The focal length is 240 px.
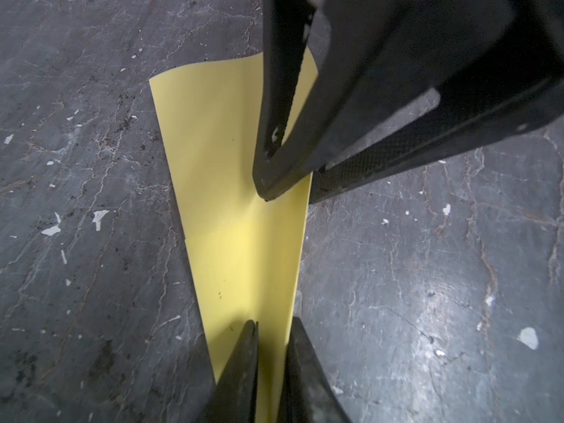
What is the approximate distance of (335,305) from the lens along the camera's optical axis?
0.350ft

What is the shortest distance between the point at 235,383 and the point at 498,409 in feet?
0.330

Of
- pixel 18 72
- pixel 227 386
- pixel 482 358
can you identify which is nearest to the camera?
pixel 227 386

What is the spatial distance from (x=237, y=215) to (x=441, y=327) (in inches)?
3.94

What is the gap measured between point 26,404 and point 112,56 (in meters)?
0.195

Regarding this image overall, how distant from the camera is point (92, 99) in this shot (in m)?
0.151

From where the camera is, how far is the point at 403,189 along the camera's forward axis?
0.126m

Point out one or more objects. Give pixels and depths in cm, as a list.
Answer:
- paper plane (227, 165): 12.8 cm

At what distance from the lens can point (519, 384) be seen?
0.320ft

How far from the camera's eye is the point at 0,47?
0.559ft

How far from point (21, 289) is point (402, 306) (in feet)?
0.577

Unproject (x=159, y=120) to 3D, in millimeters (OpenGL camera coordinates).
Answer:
(-77, 54, -143)

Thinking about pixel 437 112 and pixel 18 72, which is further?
pixel 18 72

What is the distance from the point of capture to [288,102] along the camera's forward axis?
81 mm

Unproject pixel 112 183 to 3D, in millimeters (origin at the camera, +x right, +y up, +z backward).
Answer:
(-95, 15, -128)

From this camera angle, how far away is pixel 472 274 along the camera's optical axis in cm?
11.2

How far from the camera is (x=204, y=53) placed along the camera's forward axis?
0.542 ft

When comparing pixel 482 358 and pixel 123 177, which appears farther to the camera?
pixel 123 177
